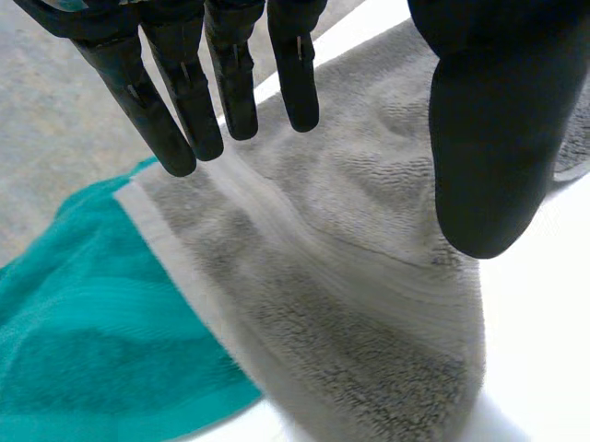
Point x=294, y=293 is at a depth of 21 cm.
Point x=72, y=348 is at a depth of 22 cm.
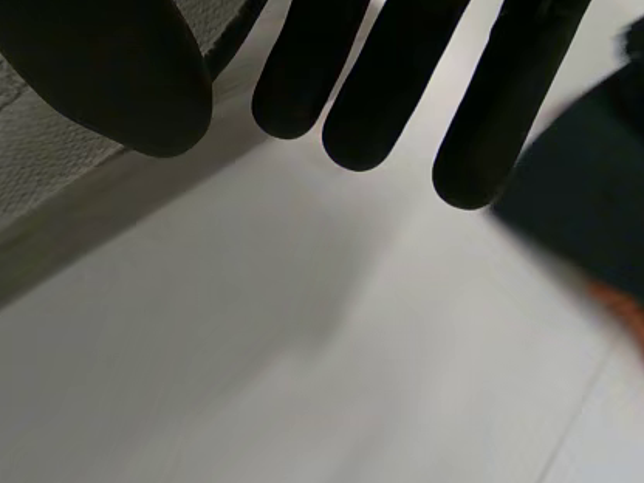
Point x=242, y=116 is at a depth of 22 cm.
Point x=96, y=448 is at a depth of 18 cm.
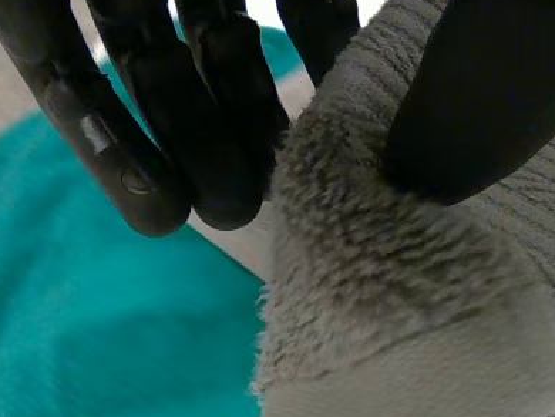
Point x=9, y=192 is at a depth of 35 cm.
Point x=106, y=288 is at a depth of 28 cm.
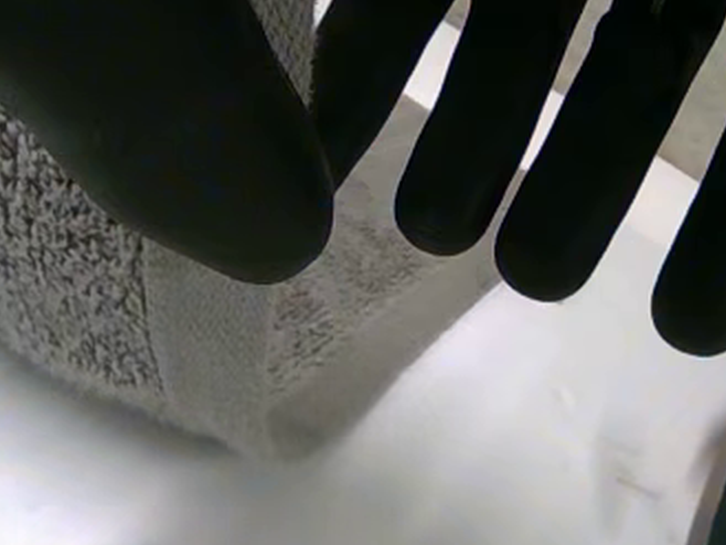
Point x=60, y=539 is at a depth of 17 cm.
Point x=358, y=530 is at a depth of 21 cm.
